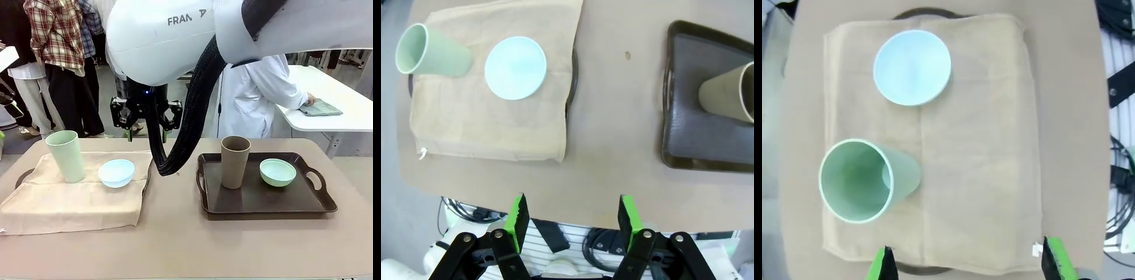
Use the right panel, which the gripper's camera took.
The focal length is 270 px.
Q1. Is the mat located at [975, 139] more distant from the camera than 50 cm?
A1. no

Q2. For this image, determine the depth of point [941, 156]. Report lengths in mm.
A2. 414 mm

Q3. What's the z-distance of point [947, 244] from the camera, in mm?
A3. 402 mm

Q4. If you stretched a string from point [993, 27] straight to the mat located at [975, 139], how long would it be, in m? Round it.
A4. 0.18 m

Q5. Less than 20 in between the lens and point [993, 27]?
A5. yes

